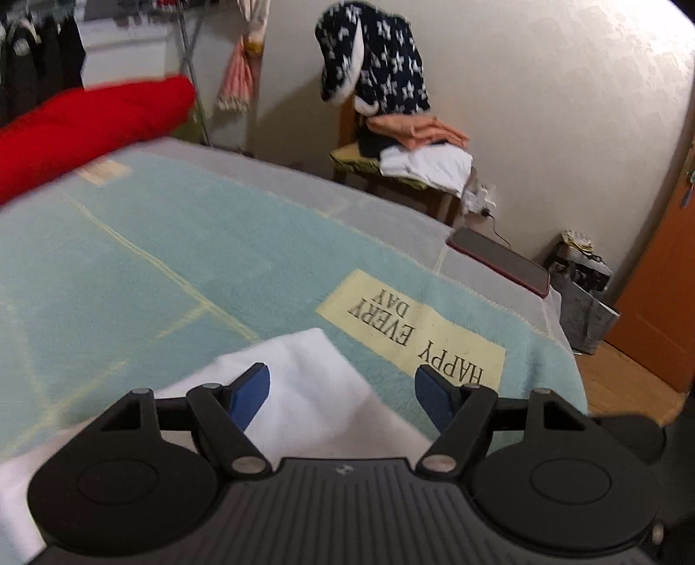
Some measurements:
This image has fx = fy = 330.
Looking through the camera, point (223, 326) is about 9.5 in away.
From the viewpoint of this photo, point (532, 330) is 11.5 in away.
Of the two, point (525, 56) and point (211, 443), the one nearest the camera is point (211, 443).
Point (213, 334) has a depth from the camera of 9.2 in.
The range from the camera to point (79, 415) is 5.9 in.
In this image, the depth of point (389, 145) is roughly 36.1 in.
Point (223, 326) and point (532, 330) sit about 11.4 in from each other.
